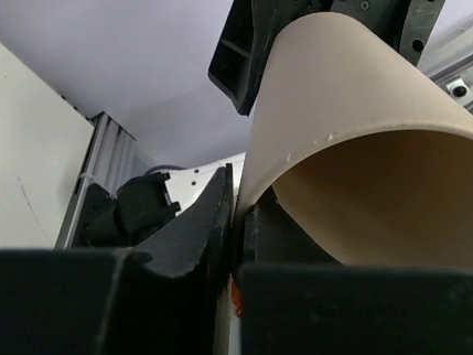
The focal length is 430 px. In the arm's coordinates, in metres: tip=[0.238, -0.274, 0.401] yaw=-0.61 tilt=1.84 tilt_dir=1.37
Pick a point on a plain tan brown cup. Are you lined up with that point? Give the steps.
Plain tan brown cup: pixel (380, 167)
Going straight down, the gripper lands at: (243, 177)
Error right in the image ≈ 0.046 m
Error up in the image ≈ 0.037 m
Image right, in the arm's axes = (cos(yaw), sin(yaw)) = (cos(-0.61), sin(-0.61)) = (0.820, -0.573)
Image up, in the arm's axes = (-sin(yaw), cos(yaw)) = (0.573, 0.820)
Move = error right * image right + error up * image up = 0.046 * (0.820, -0.573) + 0.037 * (0.573, 0.820) = (0.059, 0.004) m
Target = tip + move = (0.238, -0.274) + (0.059, 0.004) = (0.297, -0.270) m
Length of the move = sqrt(0.059^2 + 0.004^2) = 0.059 m
Lined up (within 0.02 m)? 0.059 >= 0.02, so no
